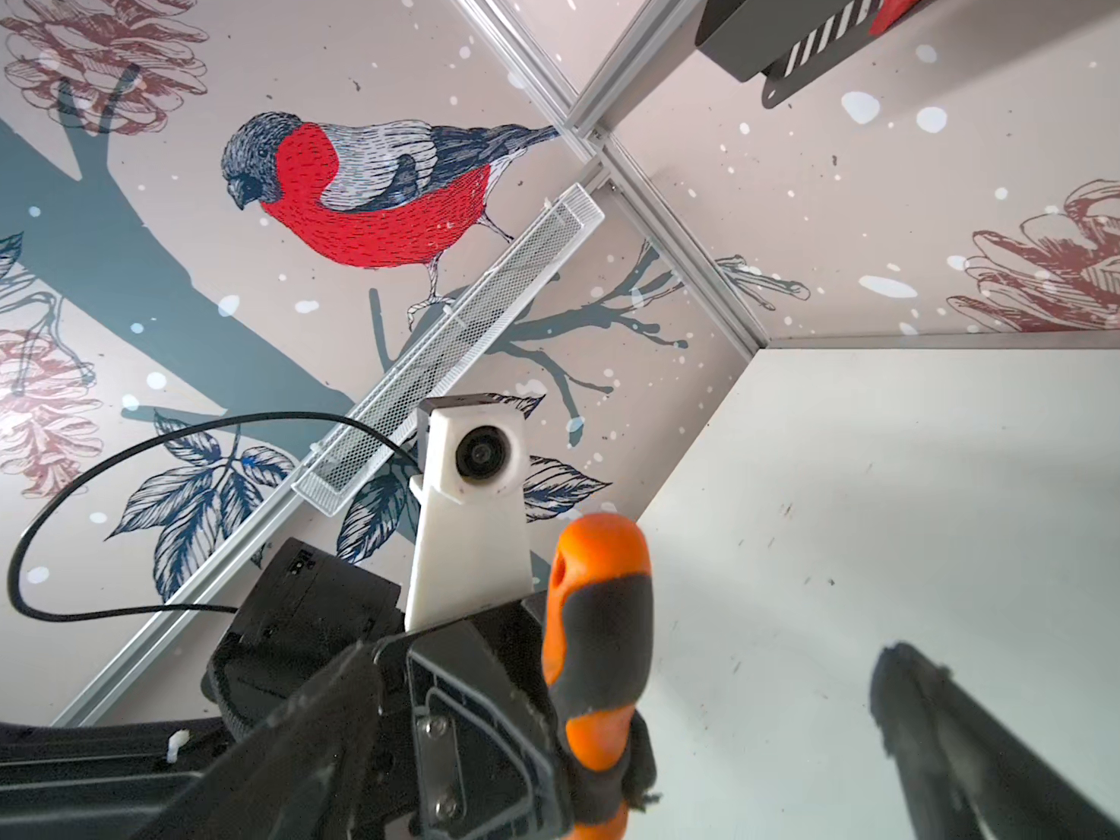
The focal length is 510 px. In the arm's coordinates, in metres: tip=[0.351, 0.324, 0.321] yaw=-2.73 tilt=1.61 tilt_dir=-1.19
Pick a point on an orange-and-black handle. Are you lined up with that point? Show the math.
Orange-and-black handle: at (599, 597)
Where the gripper would land if lowered vertically: below the picture
Error right in the picture: about -0.001 m
Error up in the picture: about 0.012 m
Picture right, in the arm's axes = (cos(yaw), sin(yaw)) = (cos(-2.73), sin(-2.73)) = (-0.916, -0.400)
Picture up, in the arm's axes = (-sin(yaw), cos(yaw)) = (0.400, -0.916)
Move = error right * picture right + error up * picture up = -0.001 * (-0.916, -0.400) + 0.012 * (0.400, -0.916) = (0.006, -0.011) m
Target = tip + move = (0.351, 0.324) + (0.006, -0.011) = (0.357, 0.313) m
Length of the move = sqrt(0.006^2 + (-0.011)^2) = 0.013 m
Lined up (within 0.02 m)? 0.013 < 0.02, so yes
